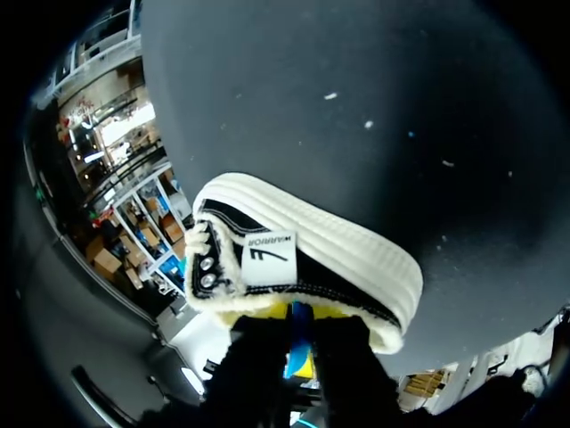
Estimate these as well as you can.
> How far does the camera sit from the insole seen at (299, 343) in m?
0.08 m
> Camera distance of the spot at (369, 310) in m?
0.08 m
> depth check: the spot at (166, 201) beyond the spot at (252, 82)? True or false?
true
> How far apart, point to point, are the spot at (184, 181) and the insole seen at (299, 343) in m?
0.42 m
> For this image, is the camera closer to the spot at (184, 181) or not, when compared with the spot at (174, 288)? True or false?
true
